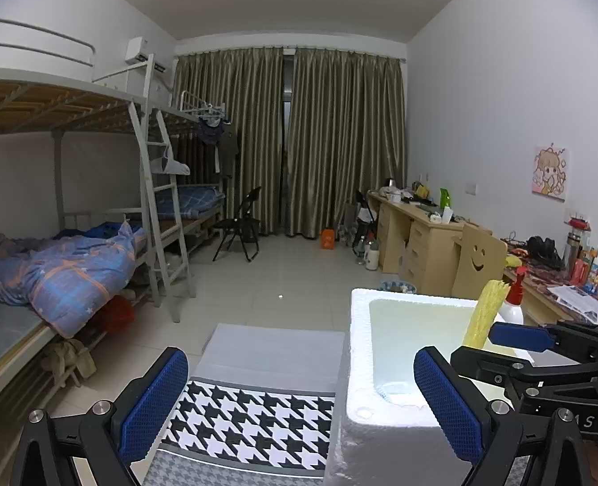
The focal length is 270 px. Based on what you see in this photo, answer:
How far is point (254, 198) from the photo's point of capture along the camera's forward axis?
282.0 cm

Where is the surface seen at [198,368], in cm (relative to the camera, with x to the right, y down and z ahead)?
(-15.5, 18.8, 36.7)

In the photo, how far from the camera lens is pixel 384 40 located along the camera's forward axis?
3116 mm

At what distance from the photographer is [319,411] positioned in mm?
306

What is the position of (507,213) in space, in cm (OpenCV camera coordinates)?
(147.8, -25.2, 153.1)

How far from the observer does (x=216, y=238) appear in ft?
11.660

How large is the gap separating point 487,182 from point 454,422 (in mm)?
2308

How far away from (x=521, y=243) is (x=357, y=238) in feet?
6.938

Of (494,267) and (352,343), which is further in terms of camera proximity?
(494,267)

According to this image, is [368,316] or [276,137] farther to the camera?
[276,137]

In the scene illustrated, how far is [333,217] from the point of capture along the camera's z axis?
3814 millimetres

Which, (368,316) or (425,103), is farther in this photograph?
(425,103)

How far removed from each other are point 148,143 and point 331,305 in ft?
5.856

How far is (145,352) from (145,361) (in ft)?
0.262

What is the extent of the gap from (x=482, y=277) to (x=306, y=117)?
10.273ft

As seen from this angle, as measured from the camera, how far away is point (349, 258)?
3.145m

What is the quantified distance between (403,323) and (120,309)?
167.1 centimetres

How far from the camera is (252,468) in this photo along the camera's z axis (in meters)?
0.215

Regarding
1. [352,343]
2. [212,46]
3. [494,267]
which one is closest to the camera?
[352,343]

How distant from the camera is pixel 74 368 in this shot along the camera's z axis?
97.2 centimetres

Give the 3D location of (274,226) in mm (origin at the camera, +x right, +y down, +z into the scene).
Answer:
(-355, -236, 3915)

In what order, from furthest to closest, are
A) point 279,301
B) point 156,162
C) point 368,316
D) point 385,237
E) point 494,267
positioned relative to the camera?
point 385,237 → point 279,301 → point 156,162 → point 494,267 → point 368,316

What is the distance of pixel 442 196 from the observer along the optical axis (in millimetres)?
2443
